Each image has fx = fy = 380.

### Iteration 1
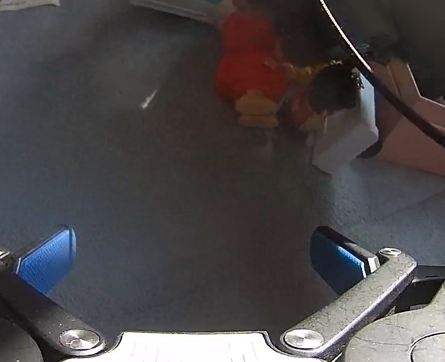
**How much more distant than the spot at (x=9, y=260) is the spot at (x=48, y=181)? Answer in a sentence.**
From the viewpoint, the spot at (x=48, y=181) is farther than the spot at (x=9, y=260) by approximately 10.5 cm.


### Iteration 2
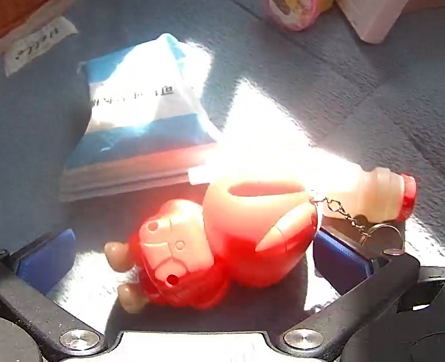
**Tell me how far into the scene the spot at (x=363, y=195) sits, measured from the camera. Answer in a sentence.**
The z-distance from the camera to the spot at (x=363, y=195) is 16.9 cm.

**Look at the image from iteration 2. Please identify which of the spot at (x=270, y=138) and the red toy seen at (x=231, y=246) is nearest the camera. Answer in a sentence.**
Between the spot at (x=270, y=138) and the red toy seen at (x=231, y=246), the one more in the foreground is the red toy seen at (x=231, y=246).

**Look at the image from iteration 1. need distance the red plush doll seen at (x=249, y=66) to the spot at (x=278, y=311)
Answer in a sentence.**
The direct distance between the red plush doll seen at (x=249, y=66) and the spot at (x=278, y=311) works out to 15.5 cm.

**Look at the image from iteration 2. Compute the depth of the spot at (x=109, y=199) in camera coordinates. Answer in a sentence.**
The distance from the camera to the spot at (x=109, y=199) is 21.9 cm.

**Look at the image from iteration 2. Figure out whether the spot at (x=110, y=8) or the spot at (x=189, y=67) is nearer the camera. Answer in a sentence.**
The nearer to the camera, of the spot at (x=189, y=67) and the spot at (x=110, y=8), is the spot at (x=189, y=67).

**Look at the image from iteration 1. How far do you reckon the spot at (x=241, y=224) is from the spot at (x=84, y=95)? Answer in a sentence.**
The Euclidean distance from the spot at (x=241, y=224) to the spot at (x=84, y=95) measures 13.3 cm.

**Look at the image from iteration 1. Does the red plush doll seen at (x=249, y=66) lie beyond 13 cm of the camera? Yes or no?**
Yes

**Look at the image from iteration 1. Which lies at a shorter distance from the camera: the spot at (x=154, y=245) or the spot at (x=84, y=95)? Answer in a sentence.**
In the comparison between the spot at (x=154, y=245) and the spot at (x=84, y=95), the closer to the camera is the spot at (x=154, y=245).

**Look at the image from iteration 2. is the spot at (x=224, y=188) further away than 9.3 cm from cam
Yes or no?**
Yes

